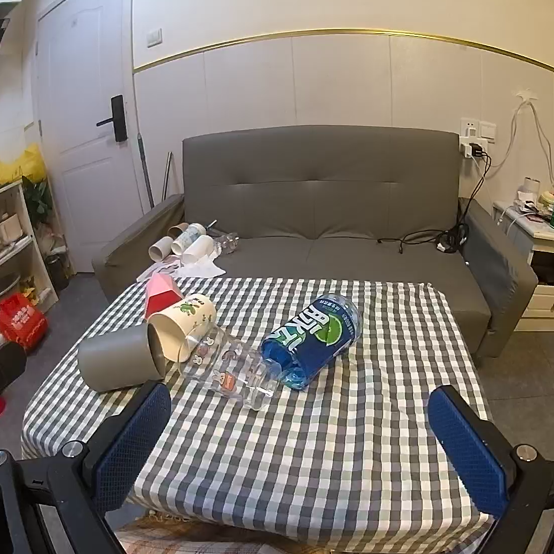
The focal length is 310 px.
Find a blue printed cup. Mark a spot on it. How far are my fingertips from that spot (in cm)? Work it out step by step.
Where the fingertips would meet: pixel (303, 379), depth ≈ 12.9 cm
Blue printed cup: pixel (313, 339), depth ≈ 31.7 cm
Ahead = object depth - fingertip depth = 31.7 - 12.9 = 18.8 cm
Right of the fingertips ≈ 1.2 cm
Down from the fingertips ≈ 1.0 cm
Straight-line distance = sqrt(ahead^2 + right^2 + down^2) = sqrt(18.8^2 + 1.2^2 + 1.0^2) = 18.9 cm
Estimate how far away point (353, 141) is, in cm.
106.6
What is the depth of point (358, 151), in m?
1.076
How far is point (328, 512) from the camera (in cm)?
21.2
